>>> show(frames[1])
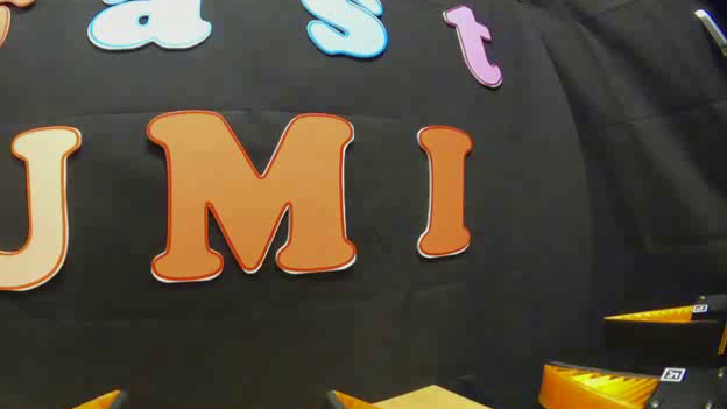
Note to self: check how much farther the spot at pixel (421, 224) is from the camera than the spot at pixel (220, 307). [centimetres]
20.3 cm.

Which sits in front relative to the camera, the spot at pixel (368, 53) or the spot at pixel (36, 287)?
The spot at pixel (36, 287).

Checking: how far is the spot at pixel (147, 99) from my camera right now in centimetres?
56.5 cm.

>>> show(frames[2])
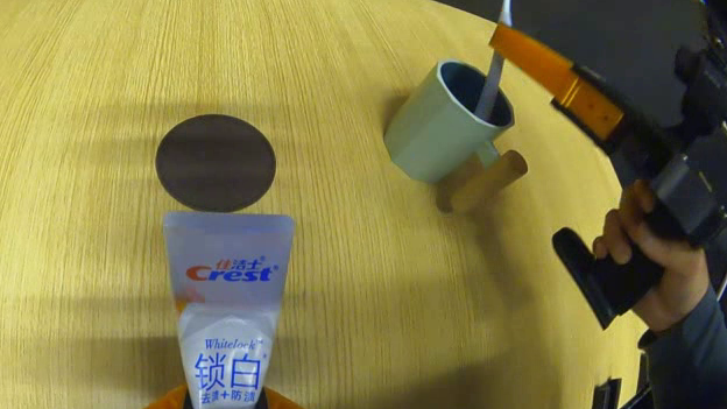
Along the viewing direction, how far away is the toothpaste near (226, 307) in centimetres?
10.1 cm.

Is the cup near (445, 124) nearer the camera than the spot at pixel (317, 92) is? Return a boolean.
True

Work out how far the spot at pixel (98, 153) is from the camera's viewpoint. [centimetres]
18.2 cm.

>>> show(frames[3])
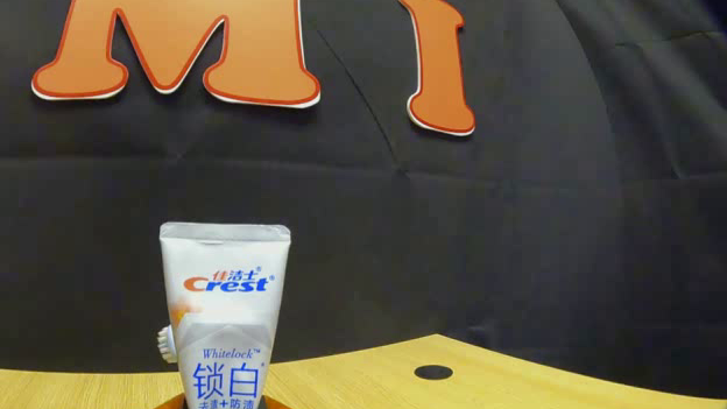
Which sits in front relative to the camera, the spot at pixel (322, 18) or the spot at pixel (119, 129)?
The spot at pixel (119, 129).

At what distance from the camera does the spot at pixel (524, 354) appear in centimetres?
82.1 cm.

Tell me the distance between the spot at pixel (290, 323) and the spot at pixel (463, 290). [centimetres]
36.9 cm.

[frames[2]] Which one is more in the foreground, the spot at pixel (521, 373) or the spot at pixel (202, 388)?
The spot at pixel (202, 388).

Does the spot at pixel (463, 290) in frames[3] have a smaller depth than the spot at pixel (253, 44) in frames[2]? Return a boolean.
False

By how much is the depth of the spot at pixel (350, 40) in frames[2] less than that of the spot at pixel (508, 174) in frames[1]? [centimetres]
60.6 cm.

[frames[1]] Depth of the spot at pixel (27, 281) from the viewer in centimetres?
42.4 cm.

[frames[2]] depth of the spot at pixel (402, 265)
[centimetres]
23.7 cm.

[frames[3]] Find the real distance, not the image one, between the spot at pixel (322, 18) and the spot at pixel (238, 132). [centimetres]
26.2 cm.

